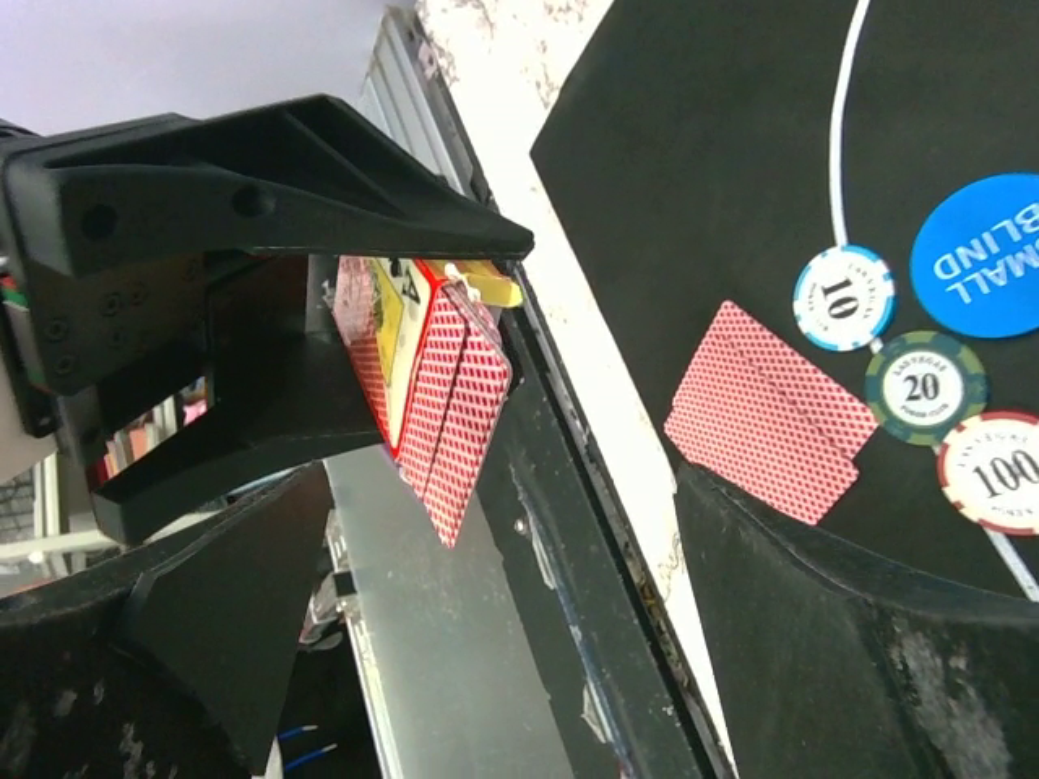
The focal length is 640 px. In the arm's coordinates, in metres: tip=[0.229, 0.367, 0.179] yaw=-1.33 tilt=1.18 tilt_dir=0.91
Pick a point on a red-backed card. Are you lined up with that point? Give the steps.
Red-backed card: at (734, 426)
Going straight down, the gripper lands at: (872, 426)
Offset right in the picture ≈ -0.064 m
Offset up in the picture ≈ -0.006 m
Picture right, in the arm's axes = (cos(yaw), sin(yaw)) = (cos(-1.33), sin(-1.33)) = (0.238, -0.971)
Picture up, in the arm's axes = (-sin(yaw), cos(yaw)) = (0.971, 0.238)
Move = offset right × picture right + offset up × picture up = -0.064 × (0.238, -0.971) + (-0.006) × (0.971, 0.238) = (-0.021, 0.061) m
Goal = tip + move = (0.229, 0.367) + (-0.021, 0.061) = (0.208, 0.428) m
Distance to move = √((-0.021)² + 0.061²) = 0.065 m
Lined up (within 0.02 m)? 0.065 ≥ 0.02, so no
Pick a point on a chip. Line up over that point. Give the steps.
Chip: at (926, 380)
Going straight down, the gripper lands at: (872, 426)
Offset right in the picture ≈ 0.020 m
Offset up in the picture ≈ 0.018 m
Picture right, in the arm's axes = (cos(yaw), sin(yaw)) = (cos(-1.33), sin(-1.33)) = (0.238, -0.971)
Picture up, in the arm's axes = (-sin(yaw), cos(yaw)) = (0.971, 0.238)
Move = offset right × picture right + offset up × picture up = 0.020 × (0.238, -0.971) + 0.018 × (0.971, 0.238) = (0.022, -0.015) m
Goal = tip + move = (0.229, 0.367) + (0.022, -0.015) = (0.251, 0.352) m
Distance to move = √(0.022² + (-0.015)²) = 0.027 m
Already lined up (within 0.02 m)? 0.027 ≥ 0.02, so no
